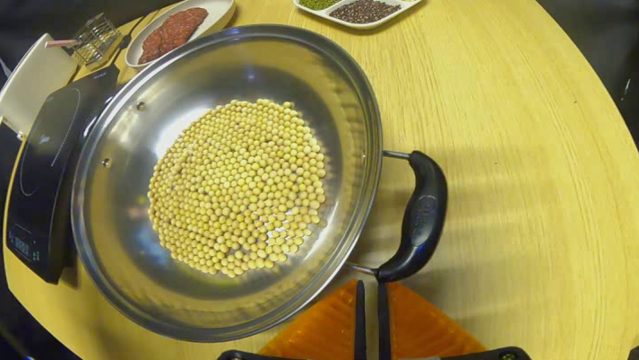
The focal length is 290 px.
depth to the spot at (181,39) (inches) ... 14.1
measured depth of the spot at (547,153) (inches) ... 7.4
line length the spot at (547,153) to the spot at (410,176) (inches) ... 4.9
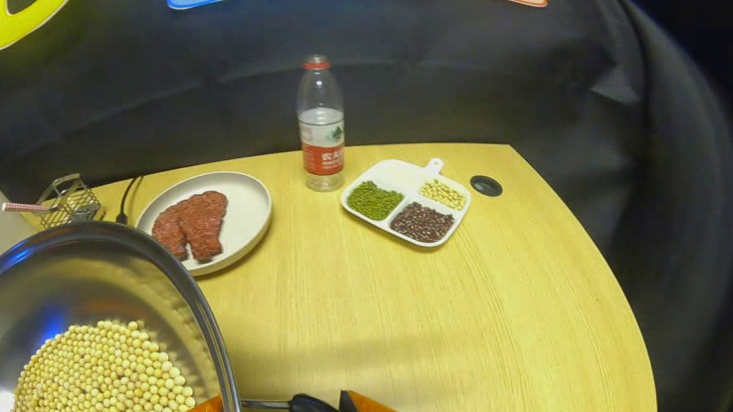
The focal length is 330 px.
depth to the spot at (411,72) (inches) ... 19.9
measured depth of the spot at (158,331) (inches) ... 5.6
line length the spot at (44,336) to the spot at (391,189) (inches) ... 17.8
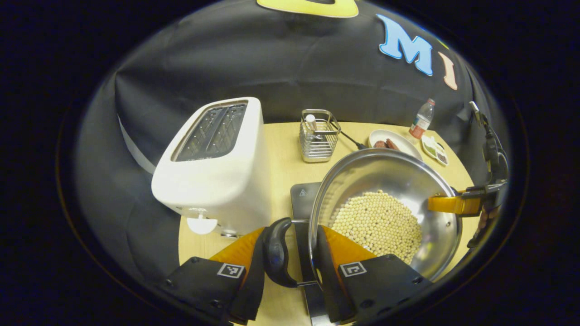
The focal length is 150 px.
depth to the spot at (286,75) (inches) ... 13.0
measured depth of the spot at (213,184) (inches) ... 4.5
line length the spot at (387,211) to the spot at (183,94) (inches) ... 23.2
